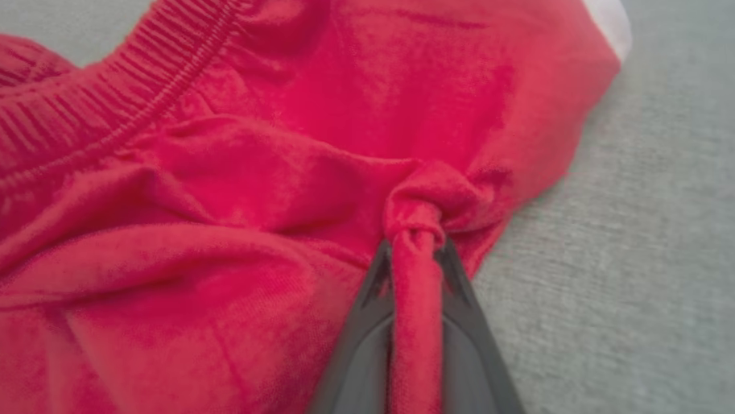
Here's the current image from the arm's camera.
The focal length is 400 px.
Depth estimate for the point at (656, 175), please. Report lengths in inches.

3.9 in.

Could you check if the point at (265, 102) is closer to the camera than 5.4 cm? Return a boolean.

False

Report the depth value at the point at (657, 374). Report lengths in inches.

2.9 in.

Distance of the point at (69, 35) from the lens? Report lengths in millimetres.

220 mm.

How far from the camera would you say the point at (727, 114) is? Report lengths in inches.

4.3 in.

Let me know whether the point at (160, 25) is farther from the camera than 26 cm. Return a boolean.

False

